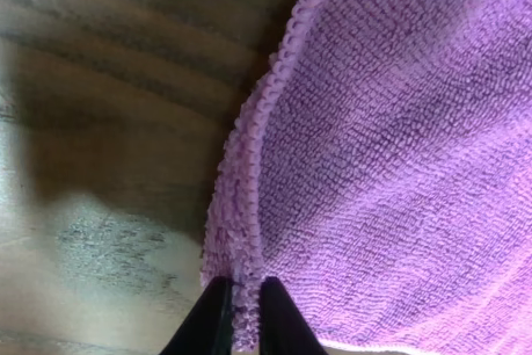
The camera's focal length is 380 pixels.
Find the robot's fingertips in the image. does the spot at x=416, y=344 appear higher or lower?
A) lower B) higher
A
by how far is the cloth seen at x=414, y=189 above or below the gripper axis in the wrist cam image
0.7 inches up.
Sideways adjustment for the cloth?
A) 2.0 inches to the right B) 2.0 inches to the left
A
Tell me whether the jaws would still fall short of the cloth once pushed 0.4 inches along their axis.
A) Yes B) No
A
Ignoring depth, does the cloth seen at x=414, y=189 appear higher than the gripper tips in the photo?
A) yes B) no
A
